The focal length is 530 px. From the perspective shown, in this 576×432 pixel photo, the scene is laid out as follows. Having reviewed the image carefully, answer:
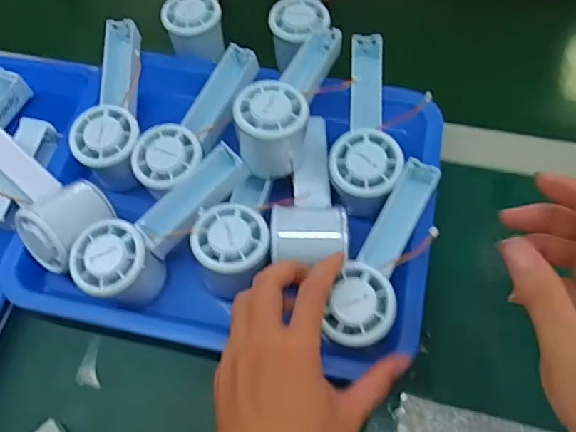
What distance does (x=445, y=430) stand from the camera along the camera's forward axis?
1.243 ft

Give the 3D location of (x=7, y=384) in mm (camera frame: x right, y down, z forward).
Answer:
(-220, 132, 418)

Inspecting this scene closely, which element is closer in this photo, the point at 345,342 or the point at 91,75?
the point at 345,342

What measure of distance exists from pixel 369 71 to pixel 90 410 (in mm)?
354

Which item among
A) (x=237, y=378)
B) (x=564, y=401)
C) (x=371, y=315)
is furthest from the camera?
(x=371, y=315)

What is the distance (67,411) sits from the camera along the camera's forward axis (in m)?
0.404

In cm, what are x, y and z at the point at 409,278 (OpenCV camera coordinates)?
(9.3, 4.8, 40.5)

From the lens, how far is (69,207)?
415mm

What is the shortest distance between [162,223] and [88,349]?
0.117m

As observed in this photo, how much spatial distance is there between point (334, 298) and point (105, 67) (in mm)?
305

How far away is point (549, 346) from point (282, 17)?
38.2 centimetres

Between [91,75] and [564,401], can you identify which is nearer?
[564,401]

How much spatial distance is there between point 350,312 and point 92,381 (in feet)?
0.679

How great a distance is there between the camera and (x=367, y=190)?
1.348 ft

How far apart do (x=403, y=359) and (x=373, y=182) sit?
0.135 metres

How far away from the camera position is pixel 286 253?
0.395 m

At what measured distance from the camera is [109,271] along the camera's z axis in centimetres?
38.4

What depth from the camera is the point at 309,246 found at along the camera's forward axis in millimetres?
396

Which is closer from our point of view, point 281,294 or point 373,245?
point 281,294

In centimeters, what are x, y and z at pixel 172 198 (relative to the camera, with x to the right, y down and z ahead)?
(-9.1, -1.4, 41.8)

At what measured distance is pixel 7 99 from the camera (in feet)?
1.685

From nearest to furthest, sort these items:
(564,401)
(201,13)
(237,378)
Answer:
(564,401) < (237,378) < (201,13)

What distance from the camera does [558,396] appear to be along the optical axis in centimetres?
25.3
